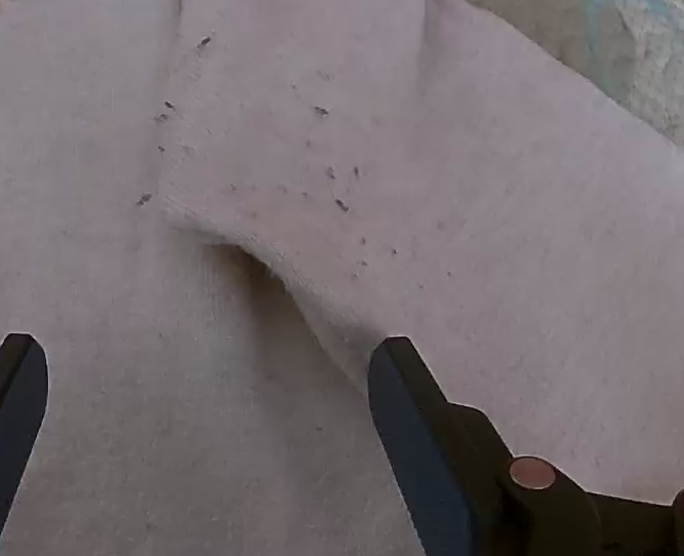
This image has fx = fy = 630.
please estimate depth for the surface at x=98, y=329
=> 13.5 centimetres
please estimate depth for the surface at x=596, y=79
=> 21.2 centimetres
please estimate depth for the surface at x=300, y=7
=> 16.2 centimetres
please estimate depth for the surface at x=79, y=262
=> 13.9 centimetres
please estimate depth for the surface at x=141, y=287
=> 13.9 centimetres
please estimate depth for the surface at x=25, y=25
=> 16.3 centimetres
